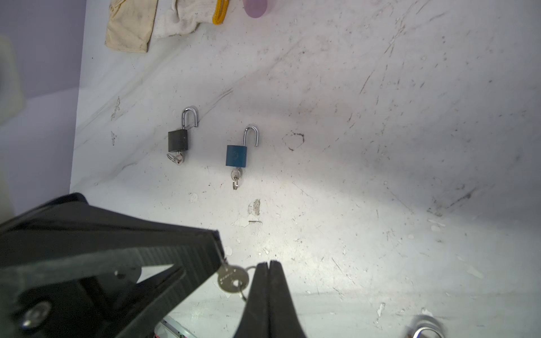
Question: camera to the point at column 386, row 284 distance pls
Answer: approx. 167 mm

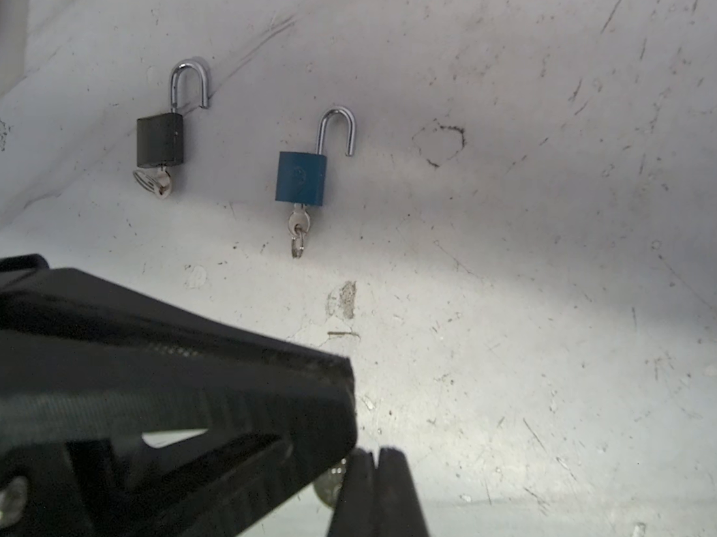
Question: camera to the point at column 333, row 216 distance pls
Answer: approx. 226 mm

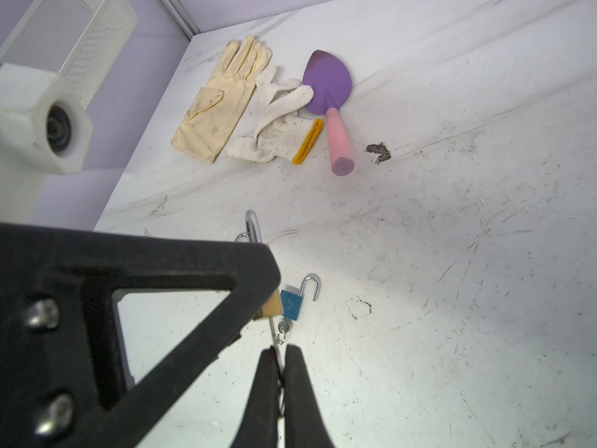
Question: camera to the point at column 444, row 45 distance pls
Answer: approx. 320 mm

